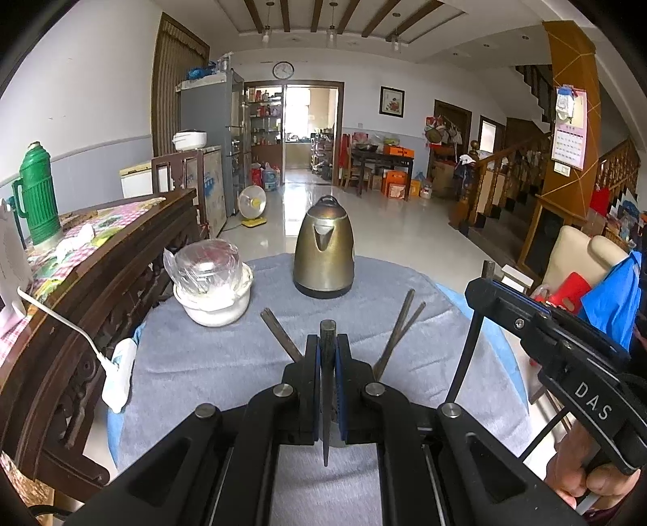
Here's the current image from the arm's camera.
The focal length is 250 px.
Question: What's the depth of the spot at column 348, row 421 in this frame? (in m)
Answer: 0.07 metres

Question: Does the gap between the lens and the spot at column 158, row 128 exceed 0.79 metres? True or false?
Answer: true

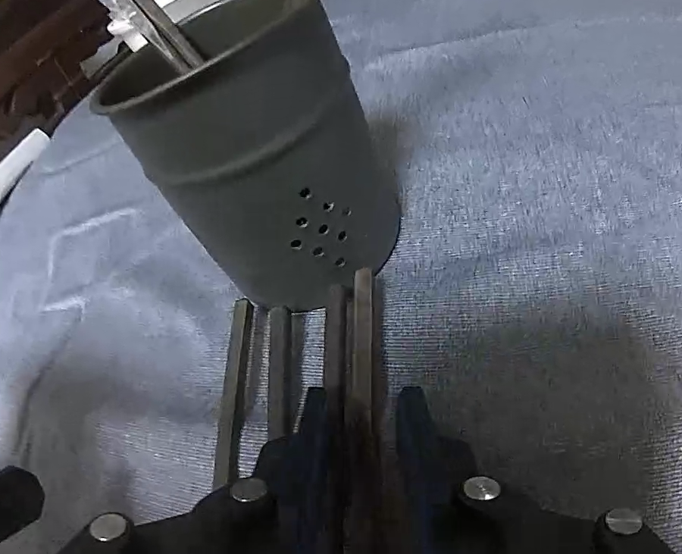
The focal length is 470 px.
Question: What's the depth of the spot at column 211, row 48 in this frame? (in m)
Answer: 0.16 metres

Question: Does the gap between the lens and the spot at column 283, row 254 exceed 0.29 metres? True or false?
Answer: false

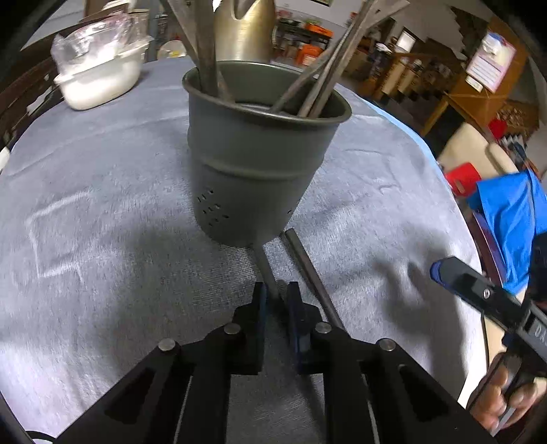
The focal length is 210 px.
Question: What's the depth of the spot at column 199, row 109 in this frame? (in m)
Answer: 0.07 metres

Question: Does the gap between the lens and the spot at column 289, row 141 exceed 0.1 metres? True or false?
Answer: false

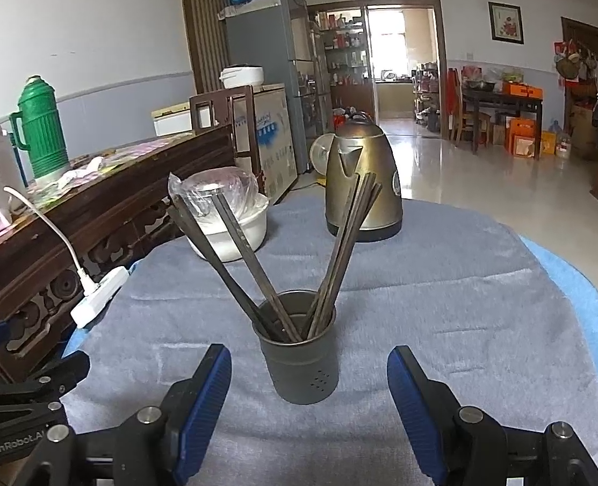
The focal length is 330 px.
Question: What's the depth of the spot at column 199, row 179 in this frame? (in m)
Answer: 0.59 metres

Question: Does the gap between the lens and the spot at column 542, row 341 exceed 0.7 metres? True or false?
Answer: false

